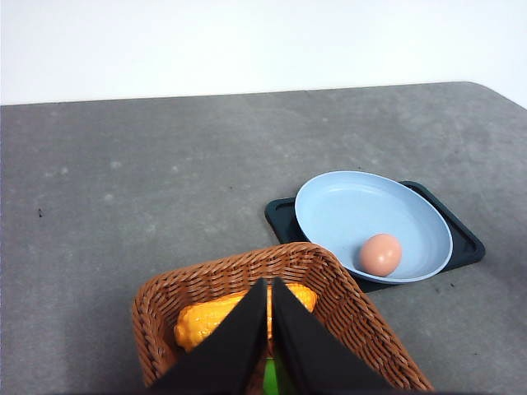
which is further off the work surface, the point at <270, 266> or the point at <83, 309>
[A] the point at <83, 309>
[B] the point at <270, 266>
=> B
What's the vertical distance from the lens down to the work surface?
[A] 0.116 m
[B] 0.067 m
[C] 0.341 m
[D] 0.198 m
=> C
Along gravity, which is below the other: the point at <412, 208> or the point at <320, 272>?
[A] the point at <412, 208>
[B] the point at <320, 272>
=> A
